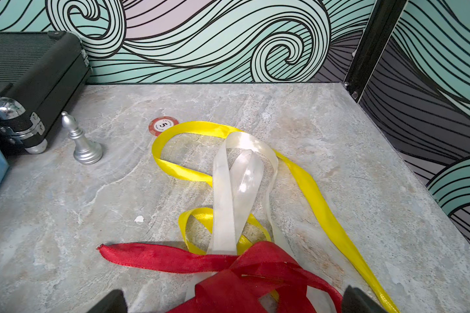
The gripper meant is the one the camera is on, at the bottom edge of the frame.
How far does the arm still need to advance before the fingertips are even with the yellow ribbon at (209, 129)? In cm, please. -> Looks like 23.5 centimeters.
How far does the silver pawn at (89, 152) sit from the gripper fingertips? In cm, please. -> It's 23.8 centimeters.
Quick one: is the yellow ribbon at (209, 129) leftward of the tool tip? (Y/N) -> Y
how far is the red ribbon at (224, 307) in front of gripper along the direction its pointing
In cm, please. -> The red ribbon at (224, 307) is 3.3 centimeters ahead.
